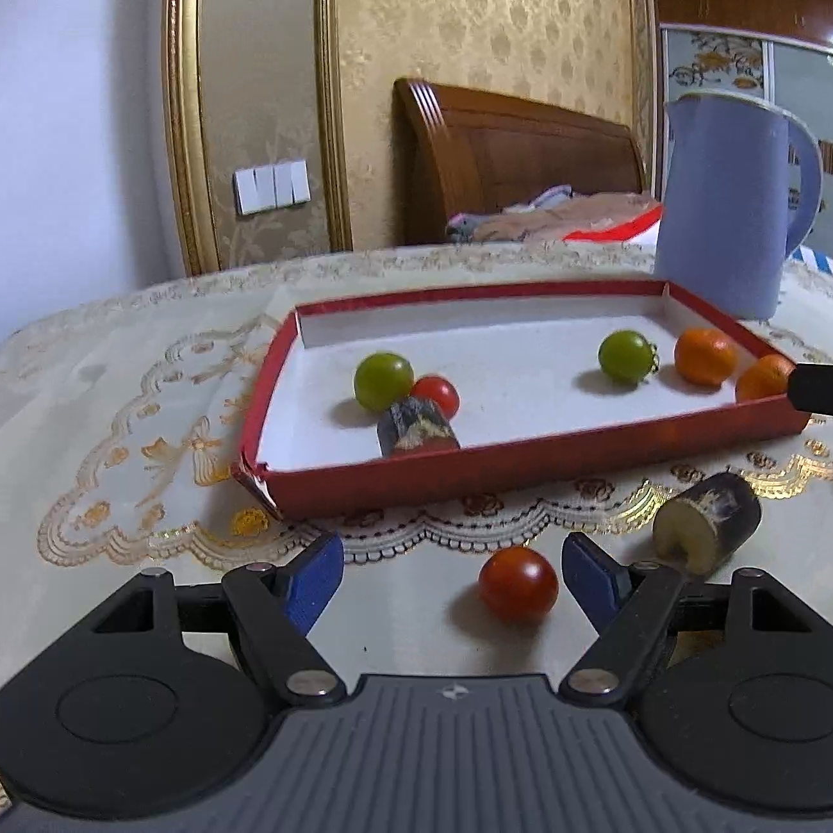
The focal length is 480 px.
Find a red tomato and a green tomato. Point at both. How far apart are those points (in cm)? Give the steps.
Red tomato: at (516, 580), depth: about 15.3 cm
Green tomato: at (385, 377), depth: about 25.6 cm
Gap across the image: about 9.6 cm
Depth gap = 25.6 - 15.3 = 10.3 cm
Distance = sqrt(gap across the image^2 + depth gap^2) = sqrt(9.6^2 + 10.3^2) = 14.1 cm
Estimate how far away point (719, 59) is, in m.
2.30
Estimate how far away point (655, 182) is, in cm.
289.2
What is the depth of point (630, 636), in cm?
7.1
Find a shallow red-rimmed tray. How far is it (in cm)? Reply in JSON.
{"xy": [516, 348], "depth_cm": 34.3}
